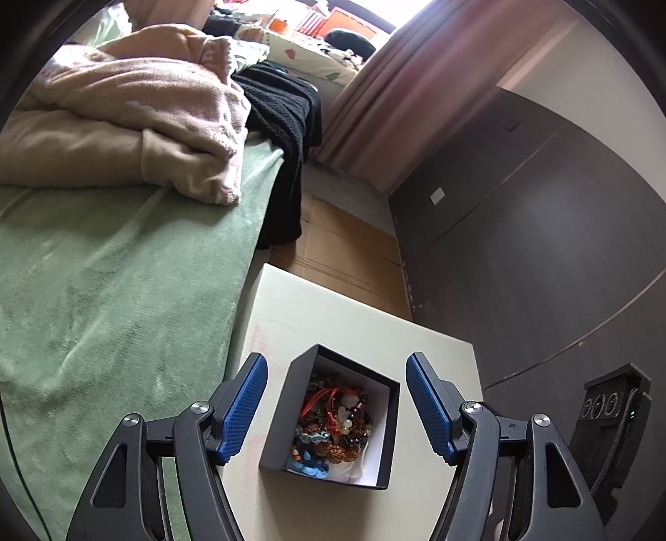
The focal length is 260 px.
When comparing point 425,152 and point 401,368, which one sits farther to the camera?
point 425,152

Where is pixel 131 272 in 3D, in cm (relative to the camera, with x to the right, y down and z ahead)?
(-20.8, -1.7, 20.1)

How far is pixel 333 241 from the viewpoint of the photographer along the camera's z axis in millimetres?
1144

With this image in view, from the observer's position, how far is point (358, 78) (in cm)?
99.1

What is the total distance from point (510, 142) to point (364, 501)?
137.3 centimetres

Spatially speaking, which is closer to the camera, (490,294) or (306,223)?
(490,294)

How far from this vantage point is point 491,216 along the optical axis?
896 millimetres

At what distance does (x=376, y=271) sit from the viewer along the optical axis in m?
1.19

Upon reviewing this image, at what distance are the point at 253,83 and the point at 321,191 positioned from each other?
740 millimetres

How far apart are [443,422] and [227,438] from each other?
7.1cm

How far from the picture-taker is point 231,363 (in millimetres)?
239

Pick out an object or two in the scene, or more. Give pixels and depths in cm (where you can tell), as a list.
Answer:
- green cover (104, 291)
- black jewelry box (291, 410): 18.5 cm
- dark wall (541, 250): 65.4 cm
- pink blanket (137, 117)
- white table (354, 321): 33.8 cm

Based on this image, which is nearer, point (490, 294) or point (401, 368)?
point (401, 368)

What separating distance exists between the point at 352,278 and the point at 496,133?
42.27 inches

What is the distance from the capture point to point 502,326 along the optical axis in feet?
2.37

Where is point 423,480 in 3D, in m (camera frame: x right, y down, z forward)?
(0.115, 0.249, 0.251)

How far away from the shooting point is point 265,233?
793mm

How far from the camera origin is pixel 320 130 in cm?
98.5
